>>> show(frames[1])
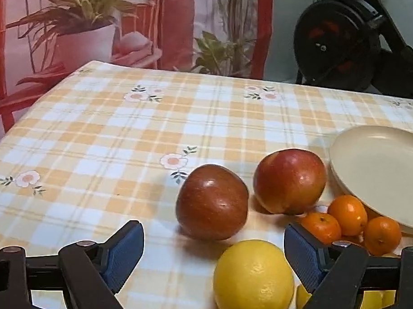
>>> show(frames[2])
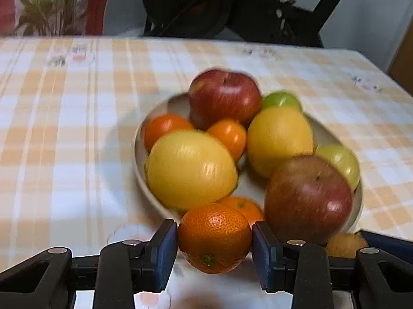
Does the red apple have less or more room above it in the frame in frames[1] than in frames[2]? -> more
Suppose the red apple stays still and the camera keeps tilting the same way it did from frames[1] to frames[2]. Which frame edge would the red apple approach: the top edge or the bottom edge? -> the top edge
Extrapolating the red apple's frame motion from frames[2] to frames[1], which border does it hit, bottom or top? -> bottom
